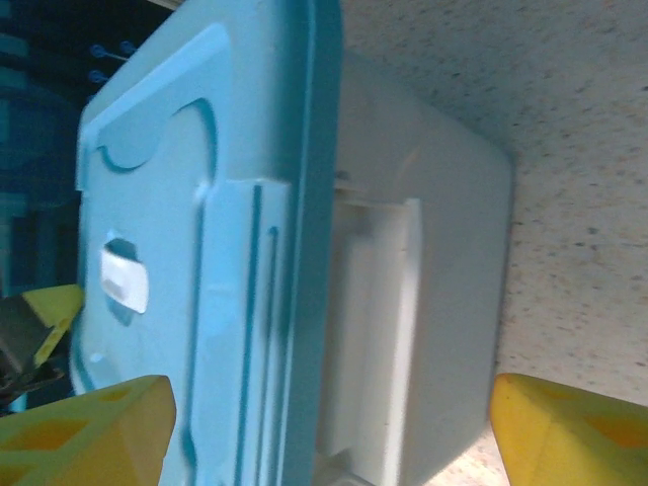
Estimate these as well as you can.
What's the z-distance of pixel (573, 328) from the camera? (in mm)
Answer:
~205 mm
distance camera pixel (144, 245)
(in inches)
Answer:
~7.4 in
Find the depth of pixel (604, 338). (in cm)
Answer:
~19.4 cm
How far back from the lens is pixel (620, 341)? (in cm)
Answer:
~19.0 cm
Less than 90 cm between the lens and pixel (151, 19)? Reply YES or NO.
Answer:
YES
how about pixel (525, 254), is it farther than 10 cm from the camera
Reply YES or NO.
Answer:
YES
